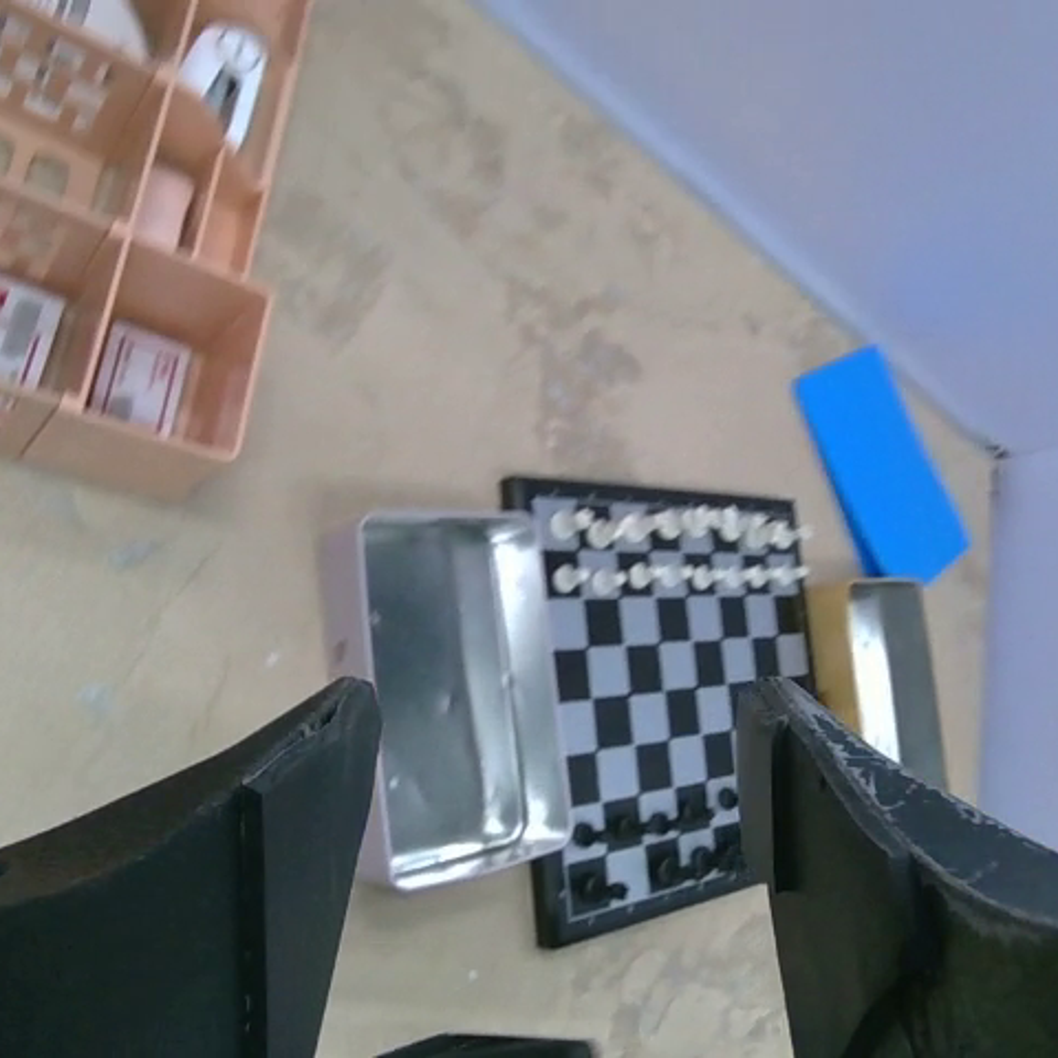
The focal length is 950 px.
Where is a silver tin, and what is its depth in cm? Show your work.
Pixel: (433, 684)
Edge pixels: (424, 509), (465, 877)
Size in pixels = √((465 - 424)² + (877 - 509)²) = 370 px
Real size ≈ 20.6 cm
Depth = focal length × real size / size in pixels = 950 × 20.6 / 370 = 52.9 cm
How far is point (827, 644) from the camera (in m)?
0.750
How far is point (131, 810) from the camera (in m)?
0.091
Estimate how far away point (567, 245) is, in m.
0.680
